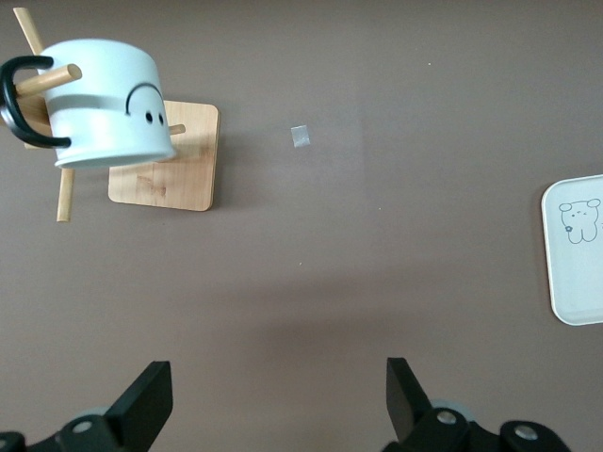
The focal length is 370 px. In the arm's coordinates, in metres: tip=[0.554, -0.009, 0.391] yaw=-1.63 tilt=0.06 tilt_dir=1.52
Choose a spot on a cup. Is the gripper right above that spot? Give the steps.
Cup: pixel (107, 115)
Where the gripper would land: (312, 247)
Offset right in the picture ≈ -0.142 m
Offset up in the picture ≈ 0.142 m
Picture right, in the arm's axes = (cos(yaw), sin(yaw)) = (cos(-1.63), sin(-1.63)) = (-0.059, -0.998)
Picture up, in the arm's axes = (-sin(yaw), cos(yaw)) = (0.998, -0.059)
Move = offset right * picture right + offset up * picture up = -0.142 * (-0.059, -0.998) + 0.142 * (0.998, -0.059) = (0.150, 0.133) m
New position = tip + move = (0.554, -0.009) + (0.150, 0.133) = (0.704, 0.124) m
Distance to move = sqrt(0.150^2 + 0.133^2) = 0.200 m
Lined up (within 0.02 m)? 0.200 >= 0.02, so no
